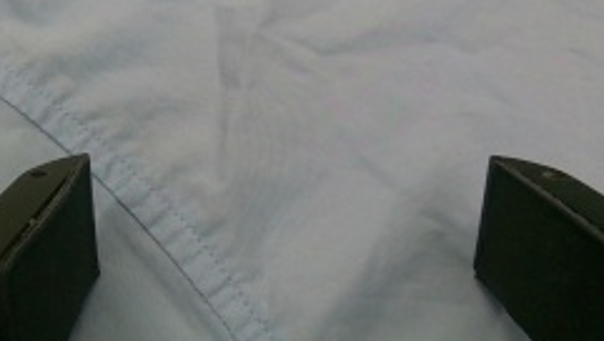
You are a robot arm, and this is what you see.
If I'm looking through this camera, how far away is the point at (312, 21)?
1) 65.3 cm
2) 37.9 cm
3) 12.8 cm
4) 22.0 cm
3
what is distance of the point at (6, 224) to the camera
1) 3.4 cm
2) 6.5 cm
2
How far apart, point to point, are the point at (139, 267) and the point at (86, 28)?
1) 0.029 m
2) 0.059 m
2
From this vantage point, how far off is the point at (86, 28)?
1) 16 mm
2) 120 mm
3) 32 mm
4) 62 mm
2
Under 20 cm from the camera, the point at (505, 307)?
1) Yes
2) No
1
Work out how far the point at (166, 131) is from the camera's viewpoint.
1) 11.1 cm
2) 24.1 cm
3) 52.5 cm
1
